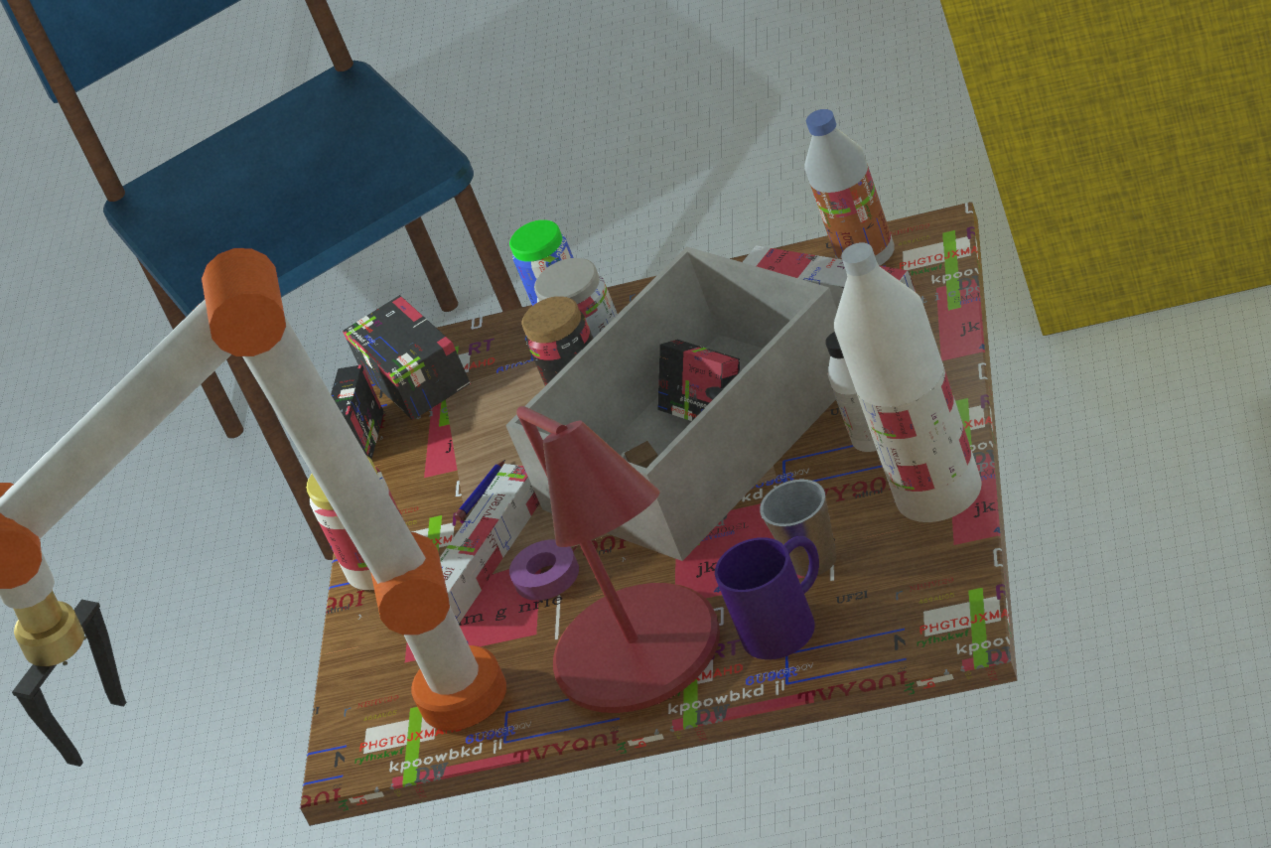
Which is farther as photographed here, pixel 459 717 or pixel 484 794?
pixel 484 794

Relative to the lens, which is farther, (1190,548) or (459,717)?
(1190,548)

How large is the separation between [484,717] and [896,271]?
0.67 meters

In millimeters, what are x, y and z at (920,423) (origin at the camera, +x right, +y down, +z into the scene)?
(275, 0, 3408)

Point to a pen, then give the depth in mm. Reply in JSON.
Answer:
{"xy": [478, 492], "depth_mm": 3729}

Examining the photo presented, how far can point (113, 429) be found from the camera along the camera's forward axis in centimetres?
319.8

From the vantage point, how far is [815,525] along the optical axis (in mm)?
3437

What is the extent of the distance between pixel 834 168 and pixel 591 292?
29.0 cm

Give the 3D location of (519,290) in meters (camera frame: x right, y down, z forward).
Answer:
(-0.176, -0.203, 5.363)

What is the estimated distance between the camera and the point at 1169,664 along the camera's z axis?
14.272ft

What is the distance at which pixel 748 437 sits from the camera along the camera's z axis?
11.769 feet

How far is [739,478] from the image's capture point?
359.3cm

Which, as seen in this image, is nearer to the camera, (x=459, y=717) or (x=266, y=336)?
(x=266, y=336)

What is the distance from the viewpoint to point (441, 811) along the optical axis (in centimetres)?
455.2

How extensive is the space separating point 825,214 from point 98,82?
271.4 centimetres

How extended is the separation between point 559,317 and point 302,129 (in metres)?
1.40

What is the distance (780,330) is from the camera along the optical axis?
11.793ft

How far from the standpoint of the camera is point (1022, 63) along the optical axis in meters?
4.60
